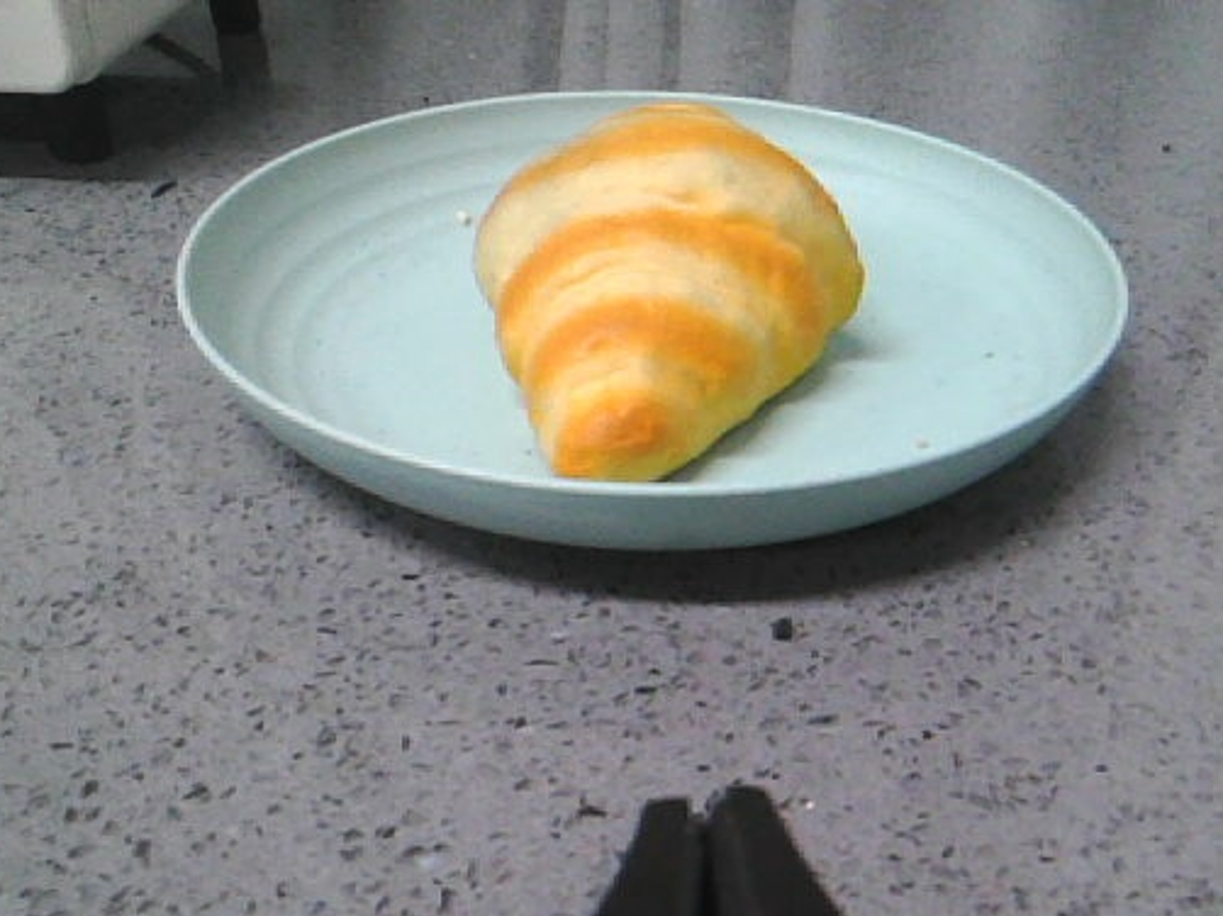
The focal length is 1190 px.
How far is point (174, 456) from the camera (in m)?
0.237
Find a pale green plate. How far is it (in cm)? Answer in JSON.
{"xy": [325, 278], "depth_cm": 28.5}
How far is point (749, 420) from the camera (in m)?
0.251
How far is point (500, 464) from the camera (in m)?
0.235
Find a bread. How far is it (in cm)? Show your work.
Pixel: (666, 266)
Edges: (511, 372), (819, 185)
Span in the image = √((819 − 511)² + (372 − 185)²) = 360 px
Real span ≈ 7.5 cm
Distance from the camera = focal length × real span ÷ span in the image = 1190 × 7.5 ÷ 360 = 24.8 cm
